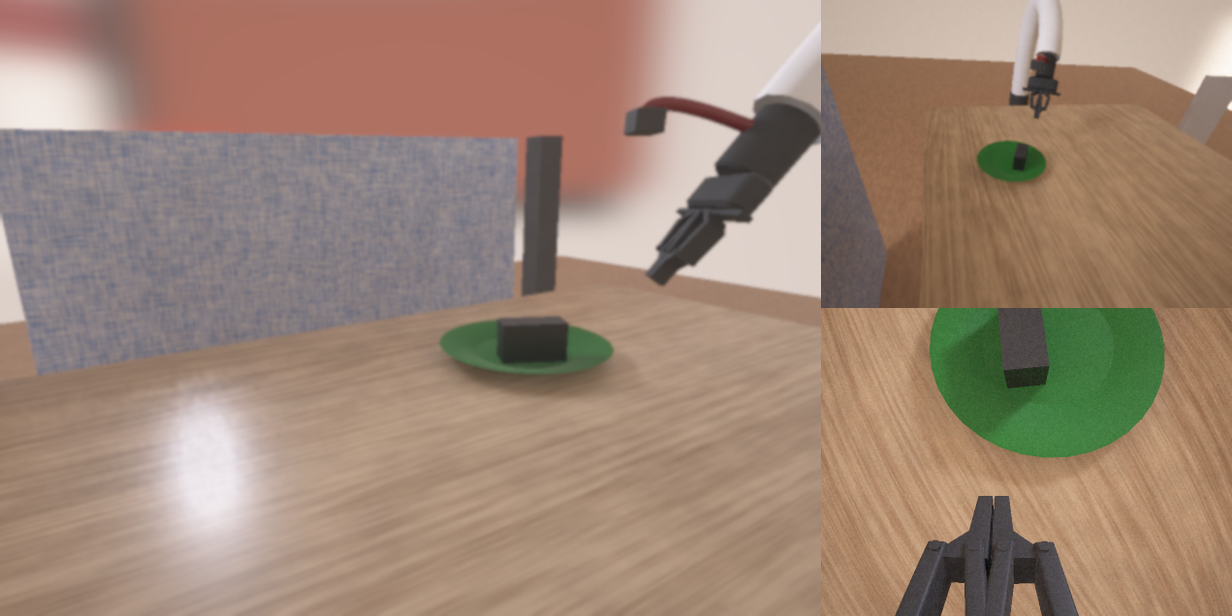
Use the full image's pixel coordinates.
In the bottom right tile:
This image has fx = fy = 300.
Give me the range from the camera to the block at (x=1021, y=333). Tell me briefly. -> The estimated depth of the block at (x=1021, y=333) from the camera is 19.0 cm.
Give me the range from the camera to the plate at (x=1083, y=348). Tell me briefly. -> The estimated depth of the plate at (x=1083, y=348) from the camera is 23.3 cm.
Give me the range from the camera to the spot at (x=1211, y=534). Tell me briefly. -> The estimated depth of the spot at (x=1211, y=534) from the camera is 23.1 cm.
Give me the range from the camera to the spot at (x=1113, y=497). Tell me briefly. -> The estimated depth of the spot at (x=1113, y=497) from the camera is 23.3 cm.
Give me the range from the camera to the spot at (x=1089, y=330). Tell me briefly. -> The estimated depth of the spot at (x=1089, y=330) from the camera is 23.4 cm.
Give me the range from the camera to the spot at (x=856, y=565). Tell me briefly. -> The estimated depth of the spot at (x=856, y=565) from the camera is 23.1 cm.
